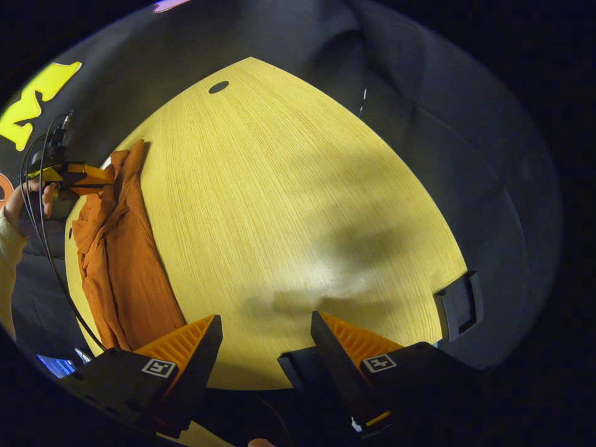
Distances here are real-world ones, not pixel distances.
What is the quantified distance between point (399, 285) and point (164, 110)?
68.0 centimetres

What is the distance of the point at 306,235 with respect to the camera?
209mm

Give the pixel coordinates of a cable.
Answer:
(46, 248)

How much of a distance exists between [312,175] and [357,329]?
182 mm

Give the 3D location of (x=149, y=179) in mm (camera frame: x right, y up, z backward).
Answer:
(-291, 106, -309)

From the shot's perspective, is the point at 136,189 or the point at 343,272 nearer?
the point at 343,272

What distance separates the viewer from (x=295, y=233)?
0.212m

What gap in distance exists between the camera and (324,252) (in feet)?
0.655

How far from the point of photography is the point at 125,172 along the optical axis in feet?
1.004

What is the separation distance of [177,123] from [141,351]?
0.477 metres

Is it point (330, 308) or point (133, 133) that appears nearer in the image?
point (330, 308)

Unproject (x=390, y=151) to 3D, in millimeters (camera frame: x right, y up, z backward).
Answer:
(113, 94, -204)

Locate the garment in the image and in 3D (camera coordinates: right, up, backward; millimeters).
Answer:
(124, 261), at (-321, -80, -261)

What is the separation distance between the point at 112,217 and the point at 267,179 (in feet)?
1.164

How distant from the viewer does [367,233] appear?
19.3 centimetres

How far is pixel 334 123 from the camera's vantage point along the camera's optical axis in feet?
0.760

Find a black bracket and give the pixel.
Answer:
(460, 303)

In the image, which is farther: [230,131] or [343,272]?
[230,131]

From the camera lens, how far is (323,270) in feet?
0.642

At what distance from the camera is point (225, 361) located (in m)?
0.191

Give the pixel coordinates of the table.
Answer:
[301,205]
